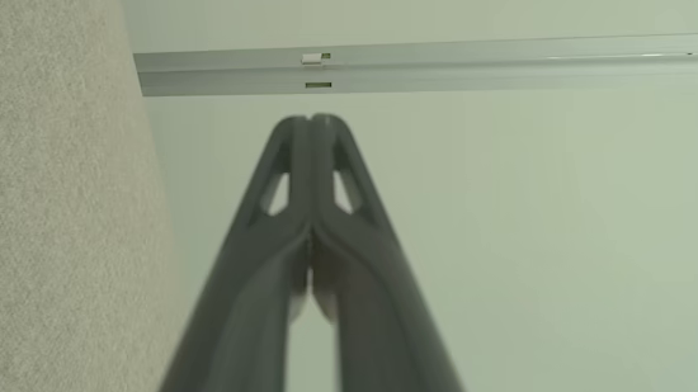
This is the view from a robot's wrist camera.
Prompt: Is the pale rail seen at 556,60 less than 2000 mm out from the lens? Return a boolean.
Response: True

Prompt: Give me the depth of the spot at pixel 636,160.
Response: Around 863 mm.

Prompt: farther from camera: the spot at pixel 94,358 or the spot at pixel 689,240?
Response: The spot at pixel 689,240.

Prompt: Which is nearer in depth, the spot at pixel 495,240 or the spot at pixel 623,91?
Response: The spot at pixel 623,91.

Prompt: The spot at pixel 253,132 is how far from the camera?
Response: Around 818 mm.

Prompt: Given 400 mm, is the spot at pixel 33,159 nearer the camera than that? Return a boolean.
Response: True

